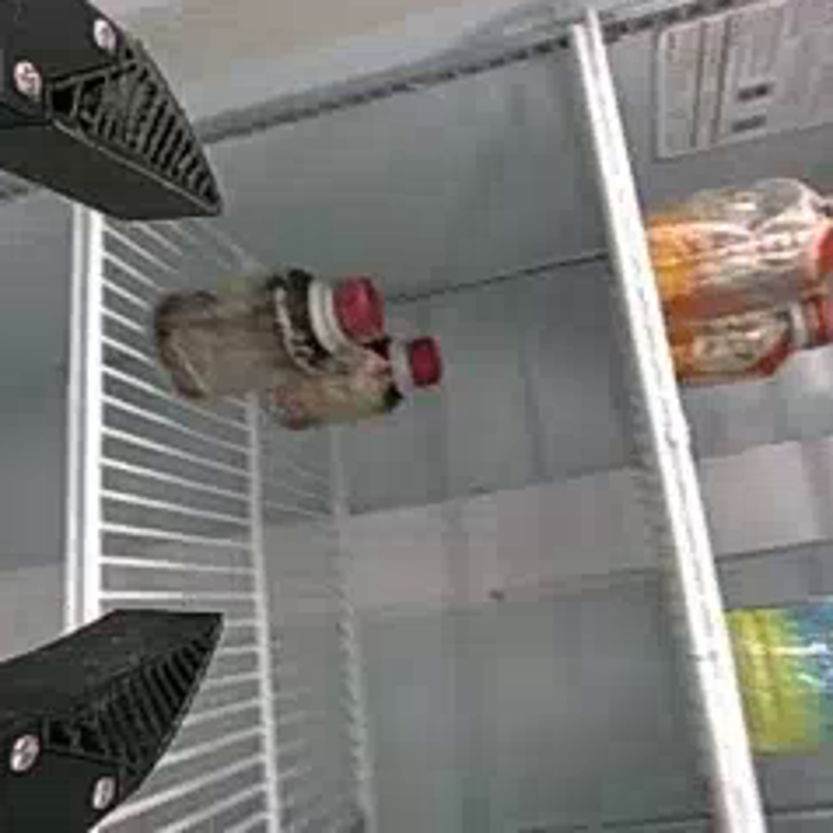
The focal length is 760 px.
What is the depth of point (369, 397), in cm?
56.2
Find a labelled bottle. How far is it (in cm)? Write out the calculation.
Position in the image: (750, 246)
Edges: (764, 184), (785, 301)
Size in pixels = √((785 − 764)² + (301 − 184)²) = 119 px
Real size ≈ 6.1 cm
Distance = focal length × real size ÷ size in pixels = 760 × 6.1 ÷ 119 = 39.0 cm
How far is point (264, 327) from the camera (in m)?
0.428
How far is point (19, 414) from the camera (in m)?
0.823
